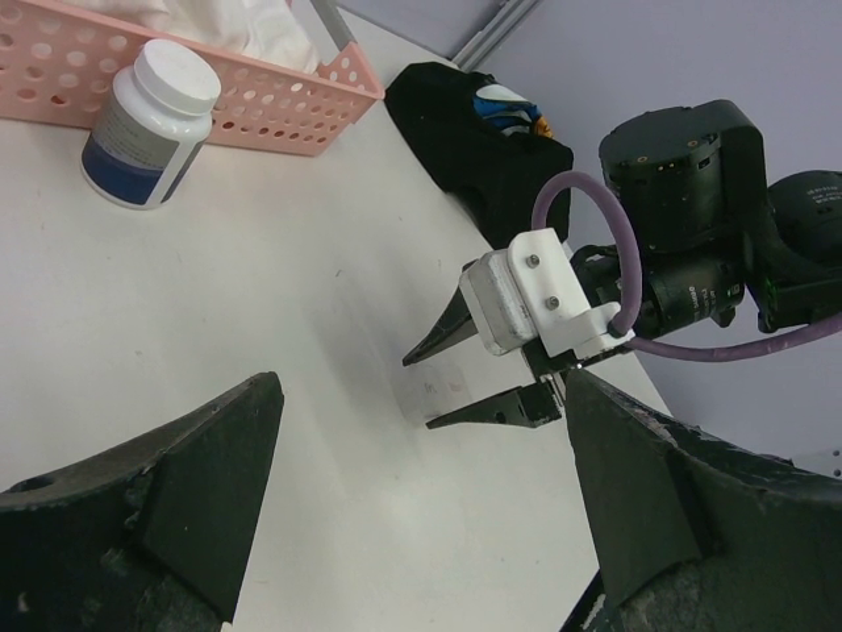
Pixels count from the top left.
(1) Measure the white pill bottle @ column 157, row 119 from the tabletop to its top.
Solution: around 8.6 cm
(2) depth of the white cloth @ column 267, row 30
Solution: around 37.2 cm
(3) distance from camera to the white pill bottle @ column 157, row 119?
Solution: around 25.7 cm
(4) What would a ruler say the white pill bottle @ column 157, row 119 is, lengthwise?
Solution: around 9.4 cm
